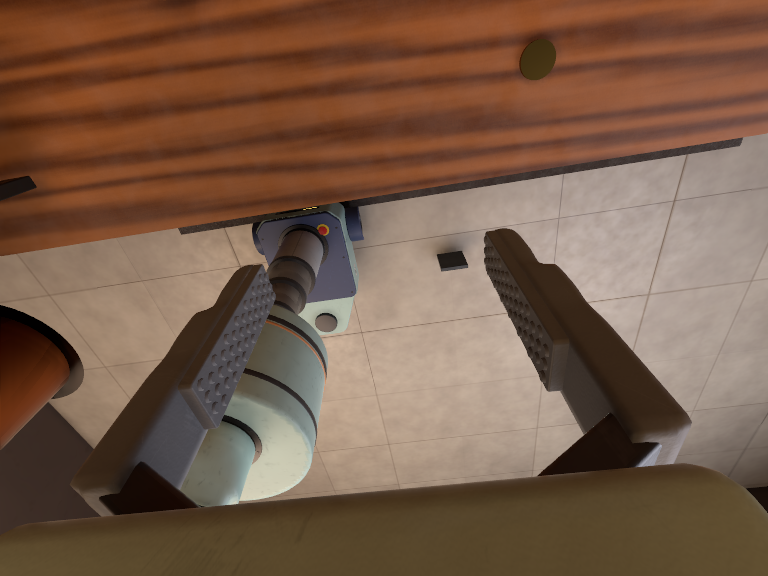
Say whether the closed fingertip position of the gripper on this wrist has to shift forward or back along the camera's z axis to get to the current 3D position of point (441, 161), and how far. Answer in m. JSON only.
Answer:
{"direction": "forward", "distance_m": 0.460}

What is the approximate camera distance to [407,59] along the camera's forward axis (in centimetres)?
51.9

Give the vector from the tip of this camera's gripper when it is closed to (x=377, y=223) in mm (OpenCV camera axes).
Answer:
(-26, -283, 1492)

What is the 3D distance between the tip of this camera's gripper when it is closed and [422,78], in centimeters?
50.2

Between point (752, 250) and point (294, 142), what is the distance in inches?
87.73

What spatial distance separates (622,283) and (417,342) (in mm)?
1083

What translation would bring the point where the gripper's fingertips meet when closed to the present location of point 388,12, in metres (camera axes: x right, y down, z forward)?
(0.009, -0.367, 0.355)

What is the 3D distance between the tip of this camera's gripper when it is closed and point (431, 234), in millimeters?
1558

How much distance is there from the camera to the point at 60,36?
19.64 inches

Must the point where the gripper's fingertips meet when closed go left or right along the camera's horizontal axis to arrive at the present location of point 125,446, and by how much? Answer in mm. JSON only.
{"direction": "left", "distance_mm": 46}

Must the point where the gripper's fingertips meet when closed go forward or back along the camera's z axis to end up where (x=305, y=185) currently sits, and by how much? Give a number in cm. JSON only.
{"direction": "forward", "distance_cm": 47.8}

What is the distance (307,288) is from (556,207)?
1162 mm

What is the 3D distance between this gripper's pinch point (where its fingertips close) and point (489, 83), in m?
0.52

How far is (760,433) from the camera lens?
8.119ft

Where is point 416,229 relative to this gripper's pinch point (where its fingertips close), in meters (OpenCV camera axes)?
(0.152, -0.259, 1.510)

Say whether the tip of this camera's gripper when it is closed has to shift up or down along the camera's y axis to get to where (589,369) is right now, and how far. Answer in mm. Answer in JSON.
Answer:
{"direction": "down", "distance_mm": 24}

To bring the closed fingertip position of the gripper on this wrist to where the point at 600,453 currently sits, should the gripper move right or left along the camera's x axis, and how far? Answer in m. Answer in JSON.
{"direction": "right", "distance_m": 0.038}

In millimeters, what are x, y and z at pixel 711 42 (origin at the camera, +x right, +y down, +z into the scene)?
(467, -350, 513)

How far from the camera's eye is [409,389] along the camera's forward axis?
2.20 metres

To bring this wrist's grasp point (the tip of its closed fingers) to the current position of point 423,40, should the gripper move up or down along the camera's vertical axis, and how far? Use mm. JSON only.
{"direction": "up", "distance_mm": 340}
